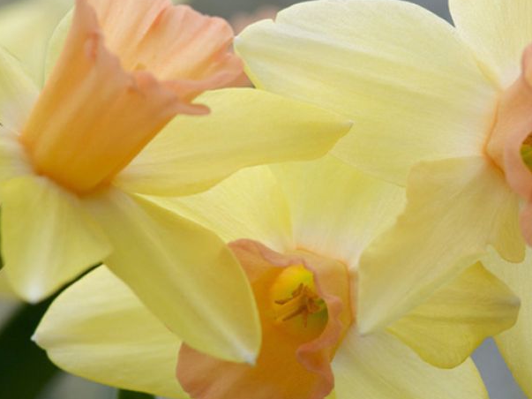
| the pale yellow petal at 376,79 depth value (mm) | 185 |
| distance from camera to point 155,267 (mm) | 172 |
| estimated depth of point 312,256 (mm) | 196 |
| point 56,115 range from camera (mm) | 174 |
